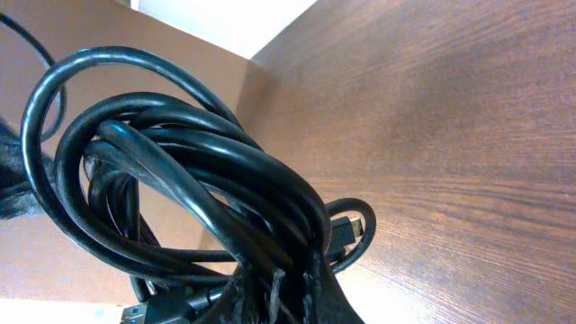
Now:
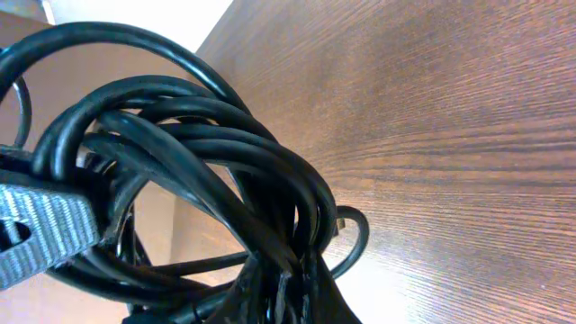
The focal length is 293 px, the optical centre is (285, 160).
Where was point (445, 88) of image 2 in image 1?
[548, 139]
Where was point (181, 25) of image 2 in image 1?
[251, 25]
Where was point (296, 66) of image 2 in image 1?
[371, 85]
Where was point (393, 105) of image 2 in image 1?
[481, 145]
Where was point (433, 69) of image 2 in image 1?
[536, 117]
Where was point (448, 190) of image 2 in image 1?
[537, 244]
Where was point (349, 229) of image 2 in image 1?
[410, 258]
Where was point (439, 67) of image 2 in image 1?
[544, 117]
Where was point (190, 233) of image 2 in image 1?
hidden
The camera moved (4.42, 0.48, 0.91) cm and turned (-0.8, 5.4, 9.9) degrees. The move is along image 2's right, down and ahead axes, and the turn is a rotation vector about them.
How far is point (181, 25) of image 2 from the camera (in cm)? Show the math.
Same point in image 1: (251, 25)
Lens distortion: small
With the camera's turn undone = (251, 25) rotated by (0.8, -5.4, -9.9) degrees = (199, 28)
Shift in x = 199 - 181 = 18 px
Pixels from centre = 199 - 285 = -86 px
Depth = (focal length · move right - pixels from centre · move ahead) / shift = (293 · 4.42 - (-86) · 0.91) / 18 = (1295.06 - (-78.26)) / 18 = 1373.32 / 18 = 76.3 cm
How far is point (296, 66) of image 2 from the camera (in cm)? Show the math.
Same point in image 1: (371, 85)
Lens distortion: small
With the camera's turn undone = (371, 85) rotated by (0.8, -5.4, -9.9) degrees = (328, 71)
Shift in x = 328 - 296 = 32 px
Pixels from centre = 328 - 285 = 43 px
Depth = (focal length · move right - pixels from centre · move ahead) / shift = (293 · 4.42 - 43 · 0.91) / 32 = (1295.06 - 39.13) / 32 = 1255.93 / 32 = 39.2 cm
